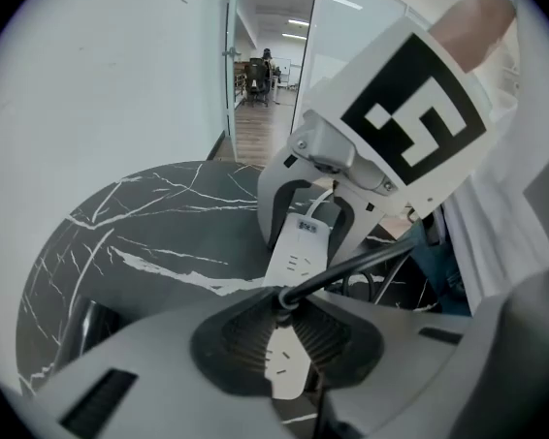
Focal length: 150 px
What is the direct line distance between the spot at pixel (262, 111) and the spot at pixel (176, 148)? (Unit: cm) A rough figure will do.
Close to 242 centimetres.
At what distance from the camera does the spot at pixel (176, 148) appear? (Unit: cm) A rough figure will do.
Close to 73 centimetres.
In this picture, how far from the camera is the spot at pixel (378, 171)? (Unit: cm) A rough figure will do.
8 centimetres.
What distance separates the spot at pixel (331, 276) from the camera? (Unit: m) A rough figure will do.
The depth is 0.09 metres.
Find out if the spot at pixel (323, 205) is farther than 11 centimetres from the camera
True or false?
True
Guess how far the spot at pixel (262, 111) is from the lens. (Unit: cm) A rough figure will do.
245 centimetres from the camera.
